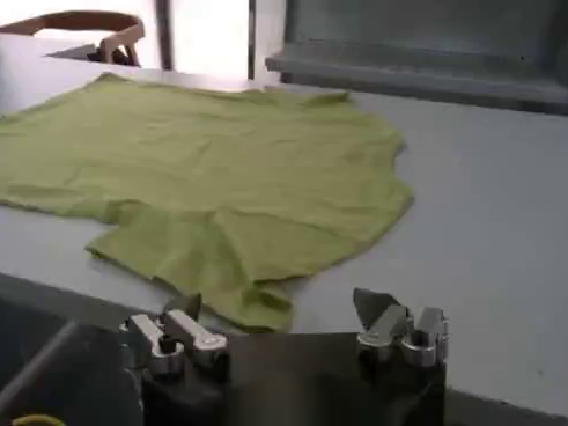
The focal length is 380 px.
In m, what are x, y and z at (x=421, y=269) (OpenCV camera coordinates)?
(0.103, 0.042, 0.291)

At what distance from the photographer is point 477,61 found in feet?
4.37

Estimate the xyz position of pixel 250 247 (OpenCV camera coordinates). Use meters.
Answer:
(-0.025, 0.026, 0.286)

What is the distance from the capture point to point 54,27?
1845 mm

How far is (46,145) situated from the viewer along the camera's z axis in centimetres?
43.4

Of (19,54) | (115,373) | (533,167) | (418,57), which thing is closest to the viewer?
(533,167)

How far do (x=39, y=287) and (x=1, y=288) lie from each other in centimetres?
3.9

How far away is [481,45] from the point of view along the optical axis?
4.601ft

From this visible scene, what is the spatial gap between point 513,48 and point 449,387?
5.039ft

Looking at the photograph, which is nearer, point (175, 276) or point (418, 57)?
point (175, 276)

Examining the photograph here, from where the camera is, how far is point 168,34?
1.90m

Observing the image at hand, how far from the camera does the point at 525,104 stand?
4.483 feet

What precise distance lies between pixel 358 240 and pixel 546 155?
13.68 inches

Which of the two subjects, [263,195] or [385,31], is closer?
[263,195]

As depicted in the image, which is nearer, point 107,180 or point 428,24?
point 107,180

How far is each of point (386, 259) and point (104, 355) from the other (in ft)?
3.27

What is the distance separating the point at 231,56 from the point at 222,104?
141.1 centimetres

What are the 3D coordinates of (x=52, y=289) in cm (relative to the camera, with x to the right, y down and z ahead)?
(-15.7, 5.2, 25.2)

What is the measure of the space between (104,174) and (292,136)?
23.3cm

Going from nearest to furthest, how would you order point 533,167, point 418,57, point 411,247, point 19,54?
point 411,247 → point 533,167 → point 19,54 → point 418,57

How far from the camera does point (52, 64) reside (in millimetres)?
775

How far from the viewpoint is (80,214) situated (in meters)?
0.32

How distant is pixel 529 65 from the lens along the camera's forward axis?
4.348ft
